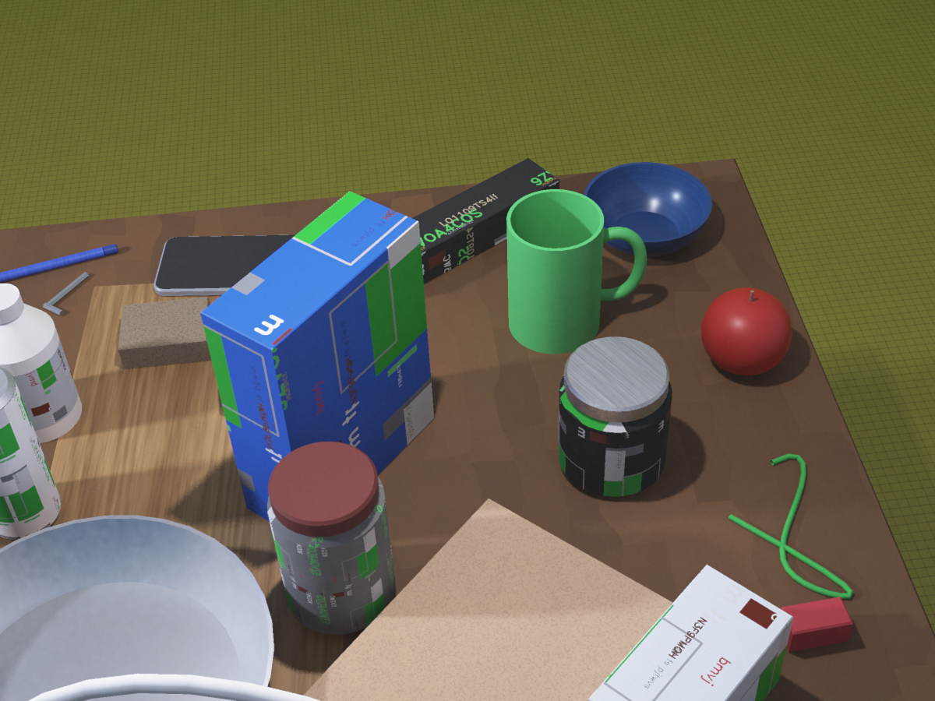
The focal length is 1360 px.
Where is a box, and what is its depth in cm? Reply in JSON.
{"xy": [163, 333], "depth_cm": 110.5}
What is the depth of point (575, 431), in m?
0.961
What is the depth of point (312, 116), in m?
2.701
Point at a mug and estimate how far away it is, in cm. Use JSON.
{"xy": [563, 276], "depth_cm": 104.8}
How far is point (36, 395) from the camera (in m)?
1.022
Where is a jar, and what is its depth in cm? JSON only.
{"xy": [614, 416], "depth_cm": 93.5}
